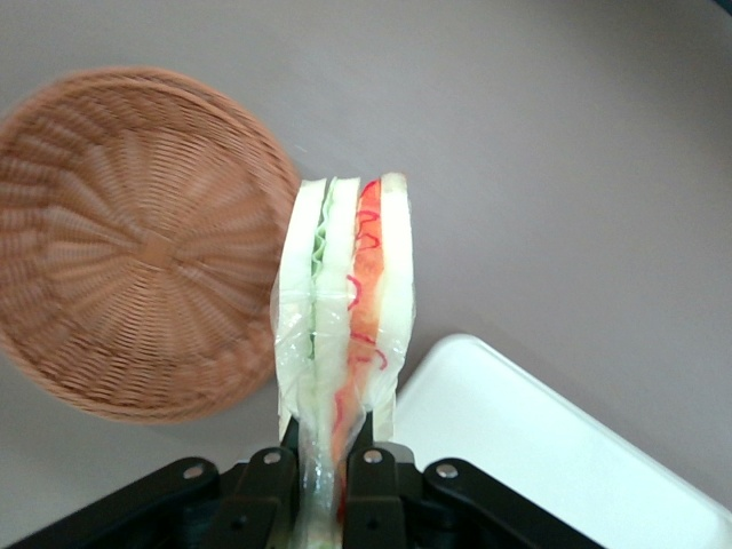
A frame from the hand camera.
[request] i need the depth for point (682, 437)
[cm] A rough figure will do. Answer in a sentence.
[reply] The distance between the lens and point (682, 437) is 44 centimetres.
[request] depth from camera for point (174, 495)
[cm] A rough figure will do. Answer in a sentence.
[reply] The range from the camera to point (174, 495) is 10 centimetres.
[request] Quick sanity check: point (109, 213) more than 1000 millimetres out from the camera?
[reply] no
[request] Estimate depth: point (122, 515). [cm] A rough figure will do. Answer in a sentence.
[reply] The camera is separated from point (122, 515) by 9 centimetres.
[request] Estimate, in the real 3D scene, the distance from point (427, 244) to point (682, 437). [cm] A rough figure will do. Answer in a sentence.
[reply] Point (682, 437) lies at a distance from point (427, 244) of about 32 centimetres.
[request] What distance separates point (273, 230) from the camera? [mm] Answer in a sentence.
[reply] Relative to the camera, point (273, 230) sits at a depth of 399 millimetres.
